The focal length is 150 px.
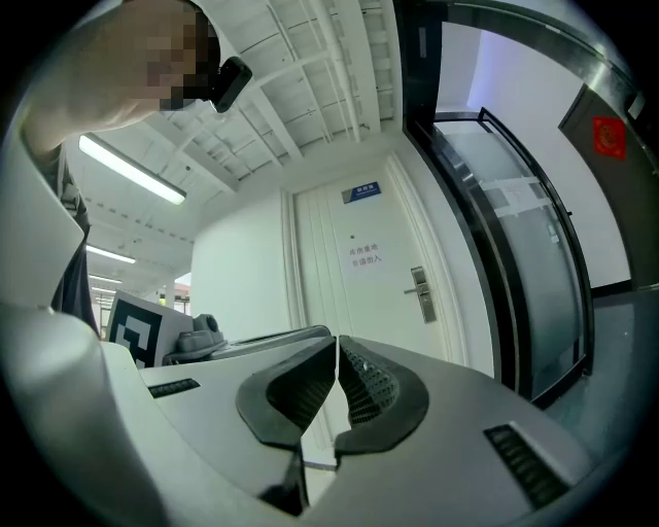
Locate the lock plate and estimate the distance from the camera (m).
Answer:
[419, 294], 0.813 m

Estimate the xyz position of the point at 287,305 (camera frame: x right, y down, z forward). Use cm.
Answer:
(-27.8, 29.0, 96.5)

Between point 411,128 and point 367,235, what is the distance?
1.10 metres

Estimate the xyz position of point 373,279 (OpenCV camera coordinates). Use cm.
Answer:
(25.8, 11.5, 92.1)

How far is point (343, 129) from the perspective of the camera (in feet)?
4.29

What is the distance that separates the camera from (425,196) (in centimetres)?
93.6

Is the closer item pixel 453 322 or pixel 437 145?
pixel 453 322

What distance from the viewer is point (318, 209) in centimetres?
116.6

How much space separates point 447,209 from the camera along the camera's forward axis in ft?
2.86

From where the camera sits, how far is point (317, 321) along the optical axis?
3.104ft

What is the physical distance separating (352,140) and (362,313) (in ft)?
4.98

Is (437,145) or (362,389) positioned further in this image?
(437,145)

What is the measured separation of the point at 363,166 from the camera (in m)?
1.14

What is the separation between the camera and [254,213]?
1327 millimetres

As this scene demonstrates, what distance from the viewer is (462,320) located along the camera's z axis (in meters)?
0.69

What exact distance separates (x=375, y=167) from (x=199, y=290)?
2.02m

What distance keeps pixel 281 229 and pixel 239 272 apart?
0.52 metres
